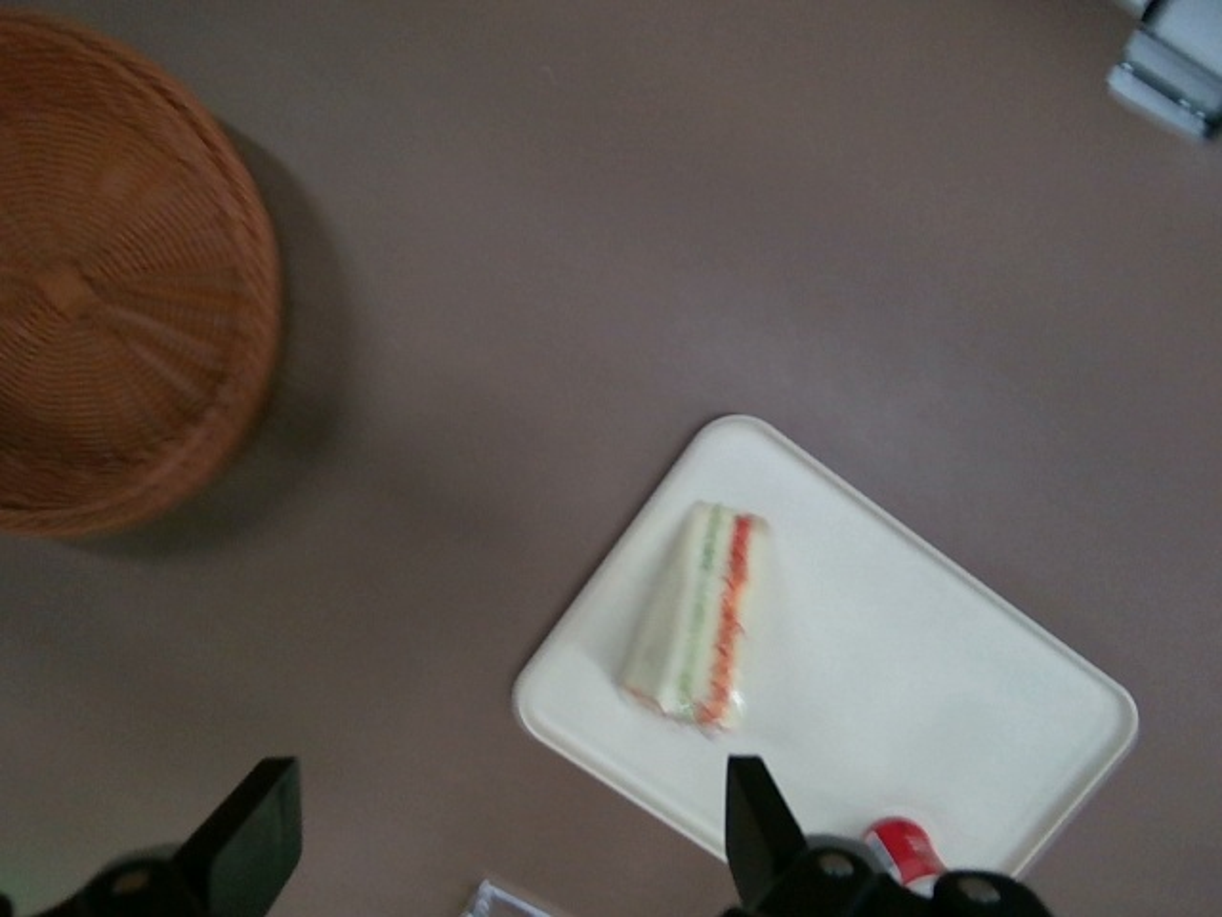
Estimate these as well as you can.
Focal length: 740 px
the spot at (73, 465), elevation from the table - 0.025 meters.
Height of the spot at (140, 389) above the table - 0.019 meters.
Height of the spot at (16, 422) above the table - 0.019 meters.
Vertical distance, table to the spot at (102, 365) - 0.019 meters.
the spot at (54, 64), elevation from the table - 0.040 meters.
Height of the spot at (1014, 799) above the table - 0.000 meters.
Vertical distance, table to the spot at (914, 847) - 0.033 meters.
